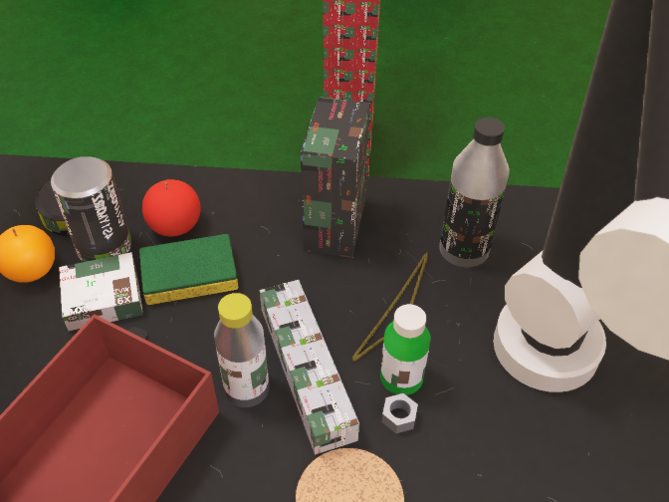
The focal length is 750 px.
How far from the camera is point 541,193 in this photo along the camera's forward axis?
38.50 inches

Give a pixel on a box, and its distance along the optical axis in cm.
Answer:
(100,290), 83.1 cm

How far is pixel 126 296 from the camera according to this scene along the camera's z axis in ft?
2.711

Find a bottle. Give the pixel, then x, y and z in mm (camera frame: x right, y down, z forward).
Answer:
(475, 196), at (150, -58, 808)

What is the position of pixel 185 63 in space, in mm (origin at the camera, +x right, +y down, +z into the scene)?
(-538, -679, 2708)

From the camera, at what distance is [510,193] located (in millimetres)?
977

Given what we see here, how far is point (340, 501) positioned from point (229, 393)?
0.505 ft

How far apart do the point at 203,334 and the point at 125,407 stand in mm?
116

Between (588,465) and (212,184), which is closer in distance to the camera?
(588,465)

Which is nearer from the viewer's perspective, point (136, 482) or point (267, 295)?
point (136, 482)

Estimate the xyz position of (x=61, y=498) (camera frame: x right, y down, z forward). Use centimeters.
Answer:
(-25.6, 23.2, 69.9)

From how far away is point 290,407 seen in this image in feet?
2.522

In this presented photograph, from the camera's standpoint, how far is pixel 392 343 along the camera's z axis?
0.727 m

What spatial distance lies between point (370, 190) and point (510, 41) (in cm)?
204.6

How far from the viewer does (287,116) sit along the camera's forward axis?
2.513 metres

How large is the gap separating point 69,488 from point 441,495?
1.152 ft

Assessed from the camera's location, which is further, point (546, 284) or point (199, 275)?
point (199, 275)

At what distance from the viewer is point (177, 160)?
7.751ft

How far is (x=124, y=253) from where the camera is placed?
0.893 metres
